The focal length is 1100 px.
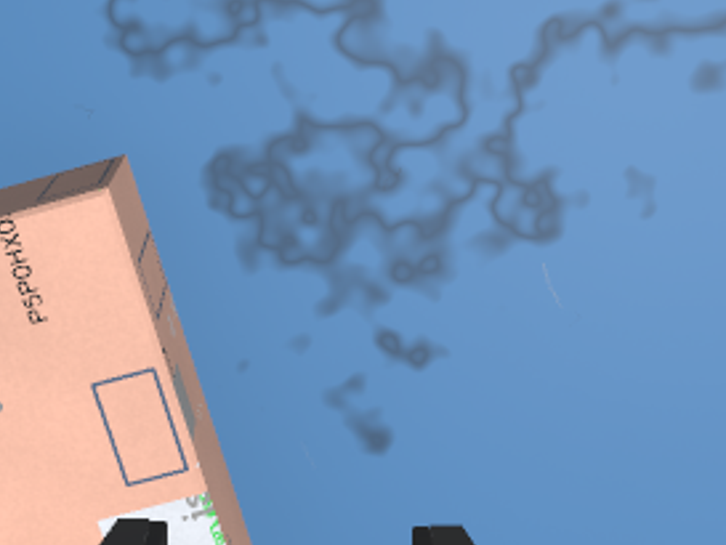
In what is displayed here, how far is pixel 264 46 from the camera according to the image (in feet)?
0.546

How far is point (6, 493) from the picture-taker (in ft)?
0.522

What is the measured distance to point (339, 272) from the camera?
0.179 meters

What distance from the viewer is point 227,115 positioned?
0.169 meters

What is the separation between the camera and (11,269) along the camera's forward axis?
0.149 meters

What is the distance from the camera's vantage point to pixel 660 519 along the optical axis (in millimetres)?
198

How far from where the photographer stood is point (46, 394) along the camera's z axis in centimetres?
15.5

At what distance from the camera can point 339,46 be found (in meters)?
0.168

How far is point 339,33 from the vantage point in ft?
0.548

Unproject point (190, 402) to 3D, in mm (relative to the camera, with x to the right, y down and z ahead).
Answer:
(-26, 20, 167)
